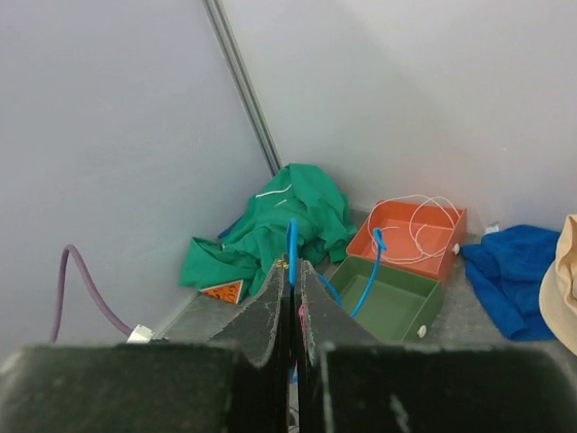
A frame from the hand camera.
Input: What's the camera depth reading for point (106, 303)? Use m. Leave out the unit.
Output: 0.877
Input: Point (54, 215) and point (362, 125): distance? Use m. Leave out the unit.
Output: 0.647
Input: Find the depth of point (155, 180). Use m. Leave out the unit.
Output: 0.906
